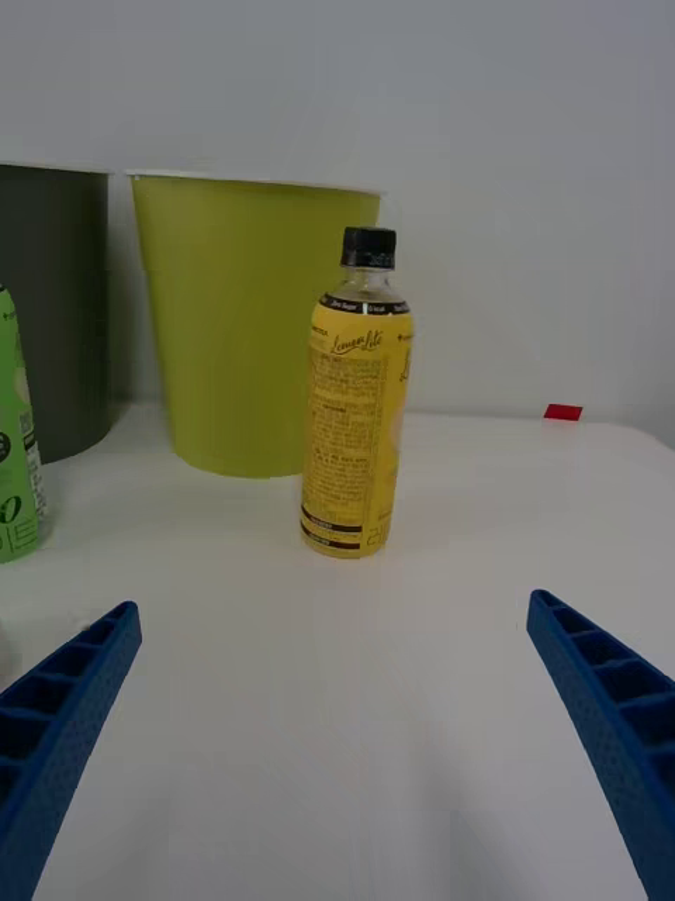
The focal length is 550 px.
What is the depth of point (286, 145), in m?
0.51
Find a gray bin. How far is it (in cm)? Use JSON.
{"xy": [49, 325], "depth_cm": 41.7}
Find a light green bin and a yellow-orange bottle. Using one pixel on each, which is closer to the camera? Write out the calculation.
Light green bin: at (248, 325), depth ≈ 40.4 cm
Yellow-orange bottle: at (356, 401), depth ≈ 32.0 cm
Depths: 32.0 < 40.4
Answer: yellow-orange bottle
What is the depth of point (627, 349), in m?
0.63
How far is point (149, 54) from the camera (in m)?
0.47
